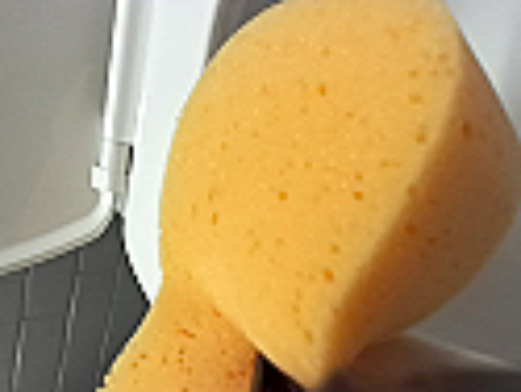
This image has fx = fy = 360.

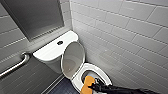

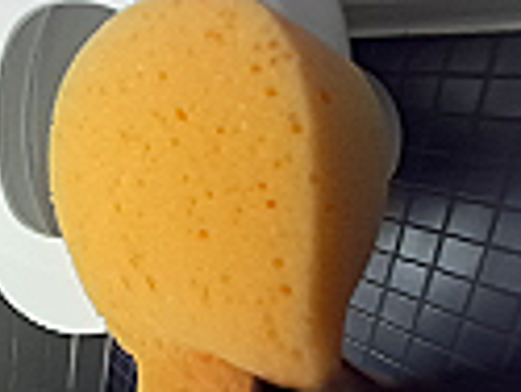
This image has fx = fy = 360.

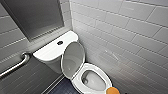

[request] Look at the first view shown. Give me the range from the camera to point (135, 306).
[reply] 0.757 meters
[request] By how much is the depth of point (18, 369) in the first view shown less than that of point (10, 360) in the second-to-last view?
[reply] 0.214 meters
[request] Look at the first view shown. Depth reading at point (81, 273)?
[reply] 0.642 meters
